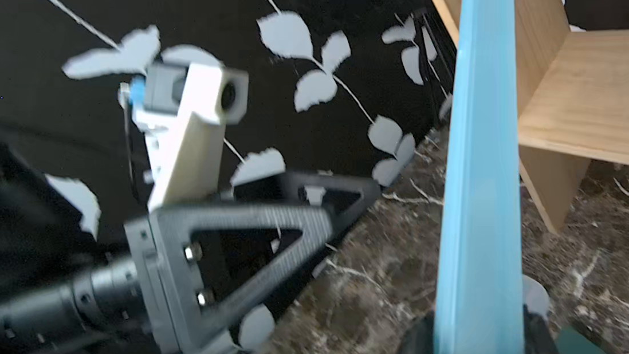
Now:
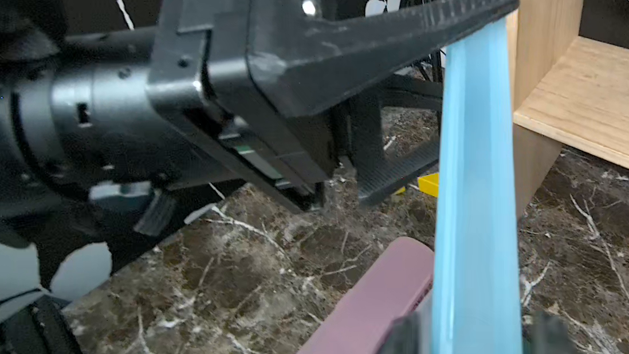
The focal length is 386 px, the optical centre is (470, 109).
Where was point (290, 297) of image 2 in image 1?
[389, 323]
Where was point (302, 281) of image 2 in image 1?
[396, 309]
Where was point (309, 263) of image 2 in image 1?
[399, 292]
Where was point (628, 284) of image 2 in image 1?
out of view
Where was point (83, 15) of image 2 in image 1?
hidden
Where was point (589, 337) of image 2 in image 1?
out of view
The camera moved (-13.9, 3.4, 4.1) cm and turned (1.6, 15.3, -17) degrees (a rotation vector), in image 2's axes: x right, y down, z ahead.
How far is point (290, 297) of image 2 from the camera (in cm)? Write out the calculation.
In image 1: (389, 323)
Lens distortion: small, but non-square pixels can throw off triangulation
Depth by eye ≈ 49.9 cm
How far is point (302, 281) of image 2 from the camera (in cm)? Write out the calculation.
In image 1: (396, 309)
Lens distortion: small, but non-square pixels can throw off triangulation
Depth by eye ≈ 51.6 cm
